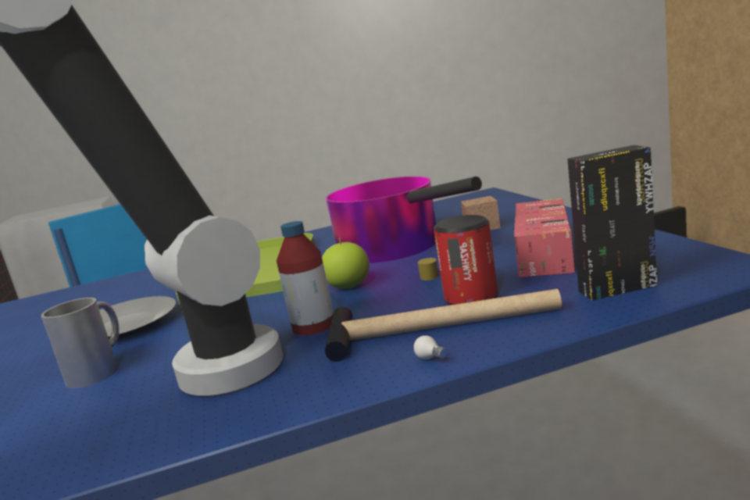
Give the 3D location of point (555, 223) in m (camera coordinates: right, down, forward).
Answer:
(0.266, -0.040, 0.873)

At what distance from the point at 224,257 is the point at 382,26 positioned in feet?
9.721

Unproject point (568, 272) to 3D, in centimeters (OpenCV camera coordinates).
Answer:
(27.5, 3.2, 84.5)

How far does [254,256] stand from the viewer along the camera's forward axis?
2.213 feet

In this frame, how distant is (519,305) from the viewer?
725 millimetres

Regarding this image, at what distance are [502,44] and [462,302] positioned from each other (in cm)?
280.4

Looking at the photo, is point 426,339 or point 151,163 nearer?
point 151,163

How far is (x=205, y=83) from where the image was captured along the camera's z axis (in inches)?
141.00

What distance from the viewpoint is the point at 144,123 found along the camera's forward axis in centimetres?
60.8

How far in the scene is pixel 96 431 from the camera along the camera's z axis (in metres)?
0.644

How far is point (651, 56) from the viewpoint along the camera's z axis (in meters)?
3.160

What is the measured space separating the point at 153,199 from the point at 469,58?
2971 mm

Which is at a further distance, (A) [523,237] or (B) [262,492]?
(B) [262,492]

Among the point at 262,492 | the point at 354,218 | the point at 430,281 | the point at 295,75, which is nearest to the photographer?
the point at 430,281

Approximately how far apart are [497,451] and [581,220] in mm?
1237

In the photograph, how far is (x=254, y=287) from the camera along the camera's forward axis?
994 mm

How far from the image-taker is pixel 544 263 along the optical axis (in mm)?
849
